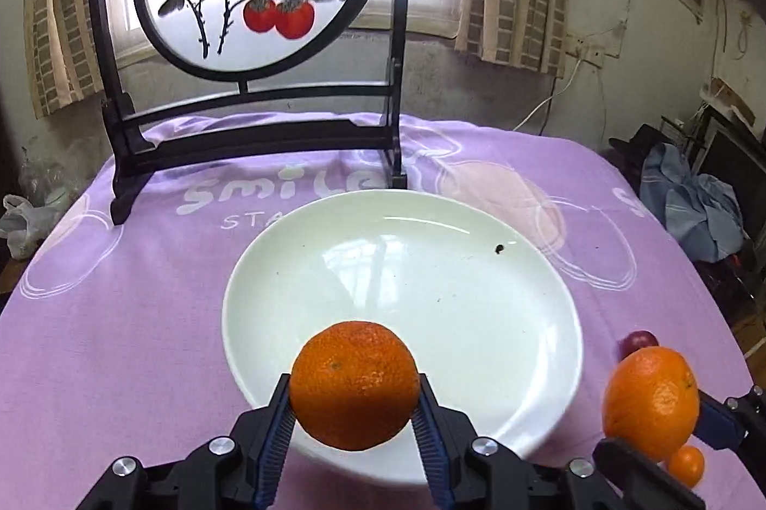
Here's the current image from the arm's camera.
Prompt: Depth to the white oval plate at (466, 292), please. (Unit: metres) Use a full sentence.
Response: The white oval plate at (466, 292) lies at roughly 0.259 m from the camera.

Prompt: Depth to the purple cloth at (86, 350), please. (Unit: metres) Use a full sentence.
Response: The purple cloth at (86, 350) lies at roughly 0.211 m from the camera.

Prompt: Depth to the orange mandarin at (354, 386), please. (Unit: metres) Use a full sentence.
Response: The orange mandarin at (354, 386) lies at roughly 0.095 m from the camera.

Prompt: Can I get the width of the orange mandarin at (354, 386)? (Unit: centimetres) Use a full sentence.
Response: The orange mandarin at (354, 386) is roughly 4.2 cm across.

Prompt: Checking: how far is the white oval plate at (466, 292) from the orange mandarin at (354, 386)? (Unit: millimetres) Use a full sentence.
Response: The distance of the white oval plate at (466, 292) from the orange mandarin at (354, 386) is about 190 mm.

